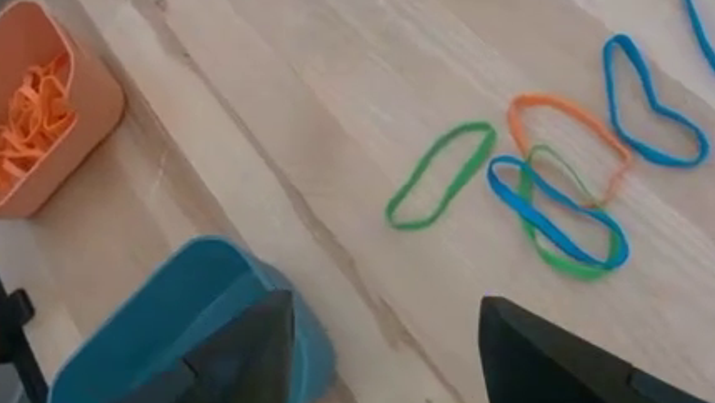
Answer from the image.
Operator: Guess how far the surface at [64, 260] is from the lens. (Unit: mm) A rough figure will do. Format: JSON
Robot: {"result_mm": 390}
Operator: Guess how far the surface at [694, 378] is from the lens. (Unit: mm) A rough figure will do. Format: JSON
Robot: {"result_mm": 245}
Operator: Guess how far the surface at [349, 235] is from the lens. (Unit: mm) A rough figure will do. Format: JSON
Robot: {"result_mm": 317}
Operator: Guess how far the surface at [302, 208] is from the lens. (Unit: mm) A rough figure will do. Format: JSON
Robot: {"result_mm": 332}
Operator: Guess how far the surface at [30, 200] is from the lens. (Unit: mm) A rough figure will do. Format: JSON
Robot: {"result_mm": 389}
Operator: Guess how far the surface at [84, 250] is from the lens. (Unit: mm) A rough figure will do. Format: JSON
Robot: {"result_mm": 385}
